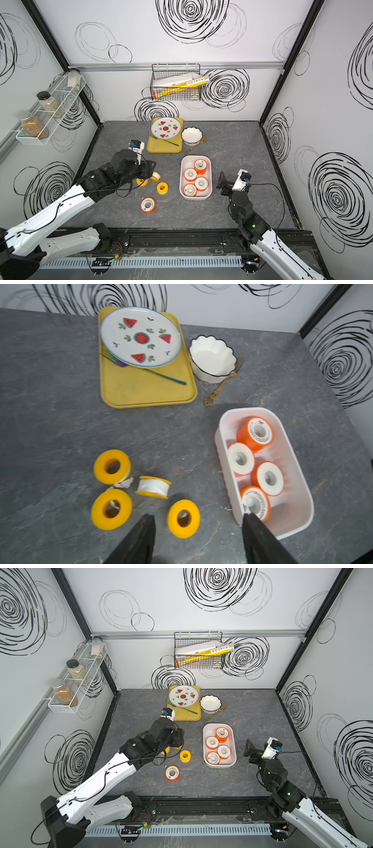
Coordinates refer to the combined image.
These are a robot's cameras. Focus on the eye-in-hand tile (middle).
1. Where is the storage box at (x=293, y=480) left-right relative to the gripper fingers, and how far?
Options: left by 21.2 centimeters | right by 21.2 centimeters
right by 21.2 centimeters
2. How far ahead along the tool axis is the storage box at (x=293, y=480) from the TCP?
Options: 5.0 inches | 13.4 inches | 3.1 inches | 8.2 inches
8.2 inches
